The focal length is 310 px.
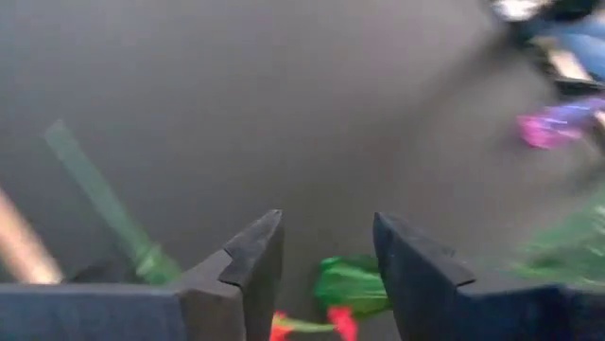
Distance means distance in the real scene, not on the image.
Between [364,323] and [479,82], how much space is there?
0.48 metres

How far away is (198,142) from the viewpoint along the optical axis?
11.92 inches

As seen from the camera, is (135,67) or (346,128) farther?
(346,128)

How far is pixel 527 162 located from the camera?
1.776 ft

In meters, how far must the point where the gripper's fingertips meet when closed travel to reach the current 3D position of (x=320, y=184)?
0.24

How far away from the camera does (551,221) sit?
51.2 cm

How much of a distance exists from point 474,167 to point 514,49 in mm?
383

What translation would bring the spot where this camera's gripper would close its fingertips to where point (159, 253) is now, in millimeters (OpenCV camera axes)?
(-133, 49, 148)

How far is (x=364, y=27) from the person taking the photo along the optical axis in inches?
18.55

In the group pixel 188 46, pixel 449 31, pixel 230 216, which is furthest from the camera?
pixel 449 31

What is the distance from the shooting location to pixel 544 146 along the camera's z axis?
0.58 metres

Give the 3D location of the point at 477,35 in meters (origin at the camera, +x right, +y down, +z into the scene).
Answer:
(0.354, -0.280, 0.619)

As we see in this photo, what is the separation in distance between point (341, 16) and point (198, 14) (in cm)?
21.4

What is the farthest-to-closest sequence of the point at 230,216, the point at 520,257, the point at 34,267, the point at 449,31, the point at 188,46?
1. the point at 449,31
2. the point at 520,257
3. the point at 188,46
4. the point at 230,216
5. the point at 34,267

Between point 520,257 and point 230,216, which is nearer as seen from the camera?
point 230,216

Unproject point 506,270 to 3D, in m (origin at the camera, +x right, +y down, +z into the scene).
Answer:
(0.284, 0.137, 0.426)

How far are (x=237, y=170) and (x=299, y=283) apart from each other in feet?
0.42

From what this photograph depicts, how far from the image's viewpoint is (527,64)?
664 mm

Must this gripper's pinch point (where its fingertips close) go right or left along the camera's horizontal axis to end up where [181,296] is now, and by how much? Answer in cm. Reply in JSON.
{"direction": "left", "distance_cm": 2.4}

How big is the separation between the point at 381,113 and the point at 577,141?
527 mm

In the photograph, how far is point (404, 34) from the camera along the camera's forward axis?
0.51 metres

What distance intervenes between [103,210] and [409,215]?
32.8cm

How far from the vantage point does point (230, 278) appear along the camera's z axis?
2.40 inches

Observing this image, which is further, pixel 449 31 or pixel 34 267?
pixel 449 31

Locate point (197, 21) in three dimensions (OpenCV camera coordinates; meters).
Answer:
(-0.123, -0.173, 0.348)

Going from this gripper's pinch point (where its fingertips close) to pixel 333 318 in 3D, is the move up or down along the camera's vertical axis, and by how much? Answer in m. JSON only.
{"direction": "down", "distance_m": 0.124}

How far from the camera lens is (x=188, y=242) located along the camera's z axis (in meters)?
0.27
